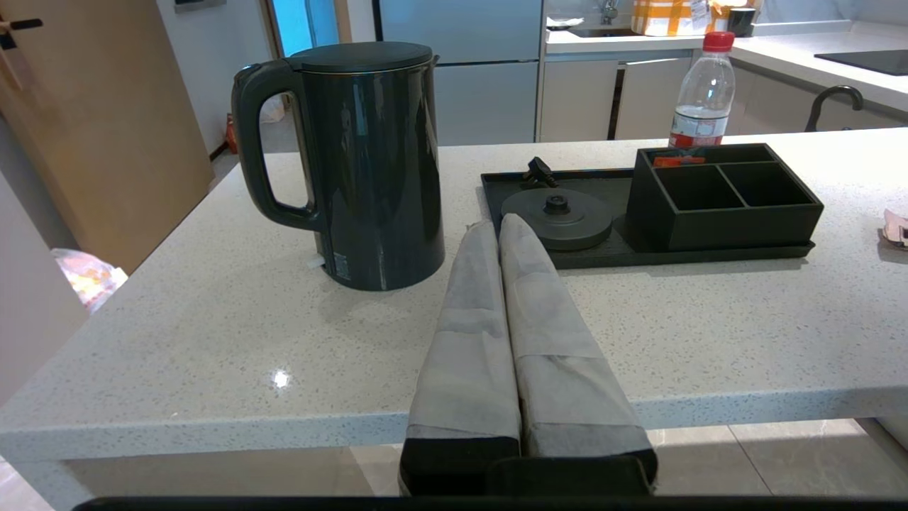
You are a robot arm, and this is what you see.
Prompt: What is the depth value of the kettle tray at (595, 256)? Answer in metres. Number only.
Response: 0.511

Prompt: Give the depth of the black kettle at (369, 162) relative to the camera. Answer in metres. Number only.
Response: 0.417

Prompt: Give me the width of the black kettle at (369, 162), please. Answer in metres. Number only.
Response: 0.179

